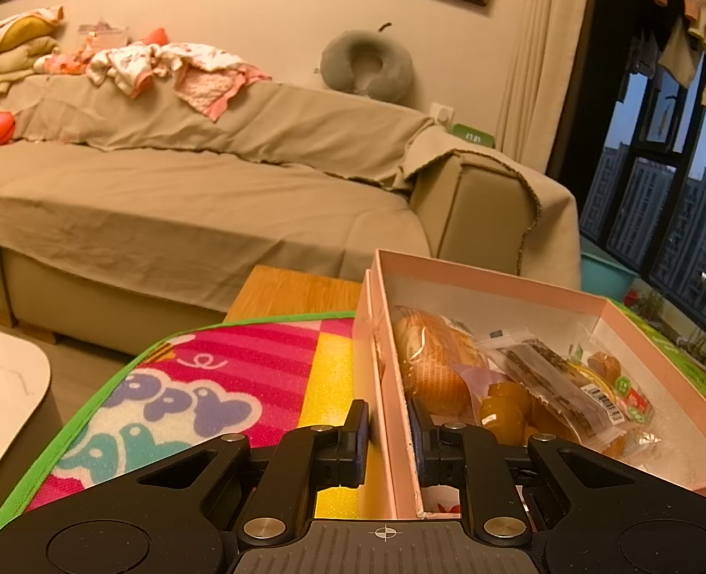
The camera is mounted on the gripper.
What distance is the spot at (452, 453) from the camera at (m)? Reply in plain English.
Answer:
Its depth is about 0.093 m.
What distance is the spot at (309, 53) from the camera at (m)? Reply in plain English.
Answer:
Its depth is about 1.344 m.
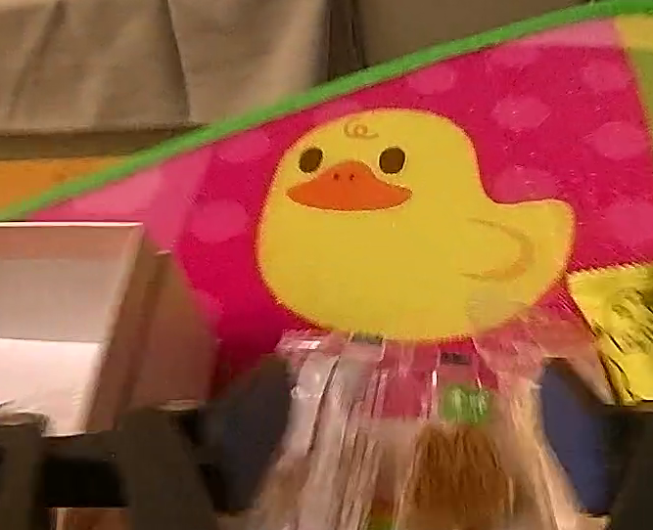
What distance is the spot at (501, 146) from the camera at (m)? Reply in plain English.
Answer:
Its depth is about 0.297 m.
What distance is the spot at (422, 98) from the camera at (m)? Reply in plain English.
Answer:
Its depth is about 0.324 m.
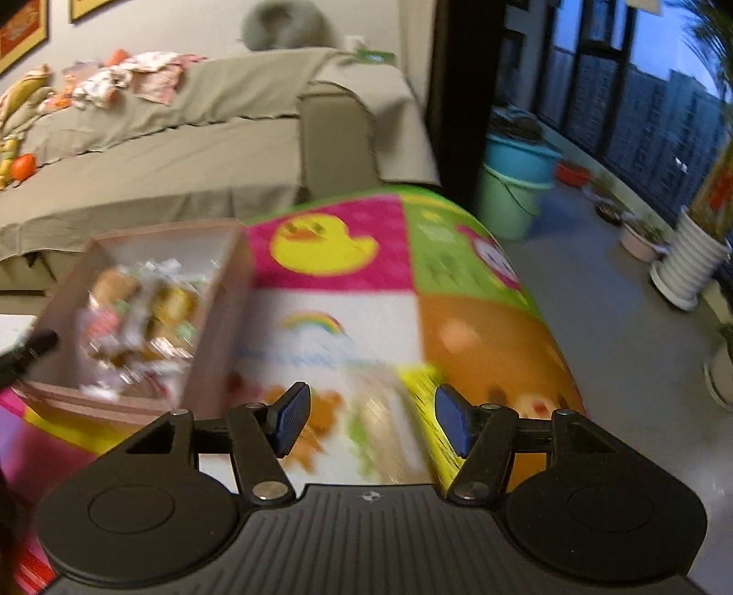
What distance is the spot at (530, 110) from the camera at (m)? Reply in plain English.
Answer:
Its depth is about 3.069 m.
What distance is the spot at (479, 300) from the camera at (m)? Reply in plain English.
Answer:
Its depth is about 0.334 m.
